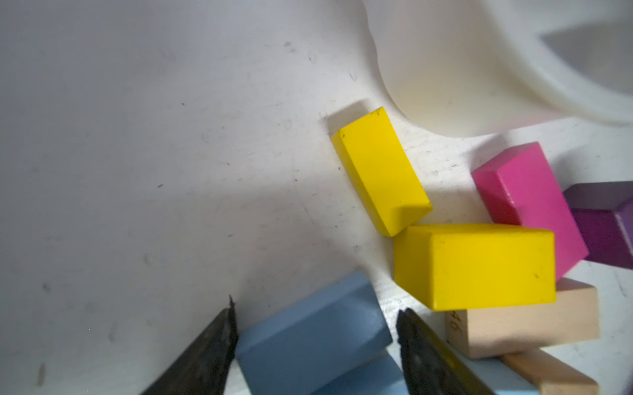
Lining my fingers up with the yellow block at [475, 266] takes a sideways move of 6.3 cm to the right.
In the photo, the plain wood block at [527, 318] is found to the right of the gripper.
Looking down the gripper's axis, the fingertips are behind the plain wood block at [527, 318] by 0.6 cm.
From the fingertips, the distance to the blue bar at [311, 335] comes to 0.7 cm.
